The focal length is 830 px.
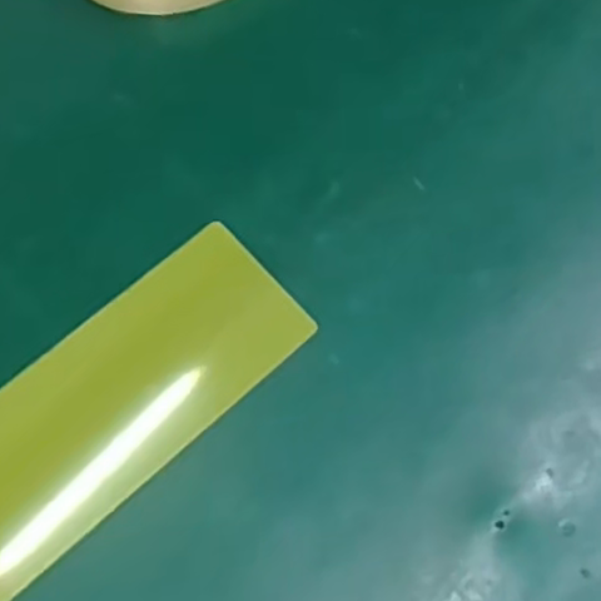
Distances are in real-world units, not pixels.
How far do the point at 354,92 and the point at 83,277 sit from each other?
13.7 cm

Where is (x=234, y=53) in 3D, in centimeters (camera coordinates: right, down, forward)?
(-3.0, -11.6, 38.8)

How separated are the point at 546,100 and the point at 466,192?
0.057 m

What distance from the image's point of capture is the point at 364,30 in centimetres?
37.7

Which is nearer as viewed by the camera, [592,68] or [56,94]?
[592,68]

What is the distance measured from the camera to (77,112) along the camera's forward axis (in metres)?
0.392

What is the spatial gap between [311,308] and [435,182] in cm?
7.3

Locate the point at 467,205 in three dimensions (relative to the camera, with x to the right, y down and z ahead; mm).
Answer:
(69, -39, 334)

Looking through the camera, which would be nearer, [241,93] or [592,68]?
[592,68]

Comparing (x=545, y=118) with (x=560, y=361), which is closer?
(x=560, y=361)

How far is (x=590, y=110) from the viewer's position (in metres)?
0.336

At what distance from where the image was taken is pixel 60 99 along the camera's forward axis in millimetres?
397

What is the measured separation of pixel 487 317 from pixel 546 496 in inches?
2.74

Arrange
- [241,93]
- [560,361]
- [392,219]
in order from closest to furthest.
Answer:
[560,361]
[392,219]
[241,93]

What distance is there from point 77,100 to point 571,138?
8.84 inches

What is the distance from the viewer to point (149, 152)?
372 mm

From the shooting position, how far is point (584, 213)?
1.052 ft

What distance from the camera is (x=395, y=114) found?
357 millimetres

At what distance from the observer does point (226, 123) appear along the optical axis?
37.2 cm

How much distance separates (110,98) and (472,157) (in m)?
0.168

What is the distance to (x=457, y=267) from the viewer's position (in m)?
0.327

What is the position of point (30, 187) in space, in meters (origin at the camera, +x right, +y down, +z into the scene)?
(-0.114, -0.051, 0.377)

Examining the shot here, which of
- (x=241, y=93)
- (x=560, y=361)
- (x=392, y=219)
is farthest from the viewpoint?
(x=241, y=93)
